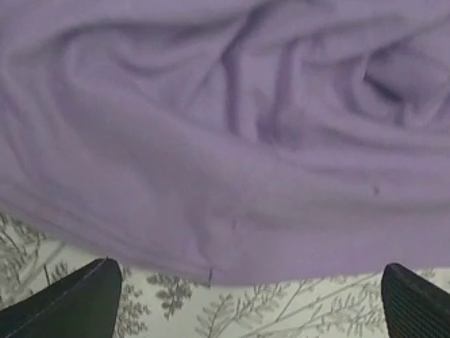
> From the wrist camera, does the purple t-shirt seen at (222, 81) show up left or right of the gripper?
Left.
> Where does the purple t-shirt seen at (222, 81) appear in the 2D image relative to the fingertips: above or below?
Above.
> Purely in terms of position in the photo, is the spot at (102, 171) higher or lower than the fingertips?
Higher.
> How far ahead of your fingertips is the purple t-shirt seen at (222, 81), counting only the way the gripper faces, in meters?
About 0.095 meters.
